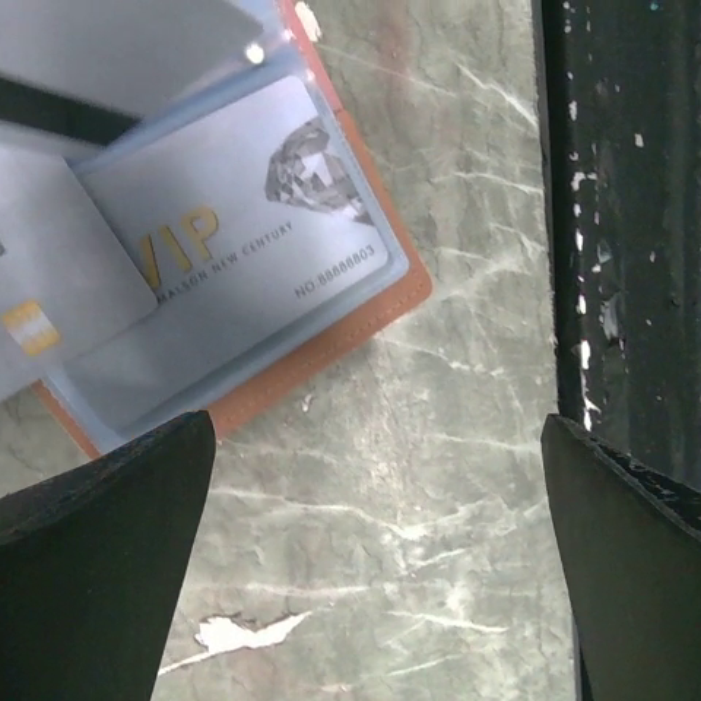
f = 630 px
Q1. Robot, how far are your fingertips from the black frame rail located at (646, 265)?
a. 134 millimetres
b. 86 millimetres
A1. a

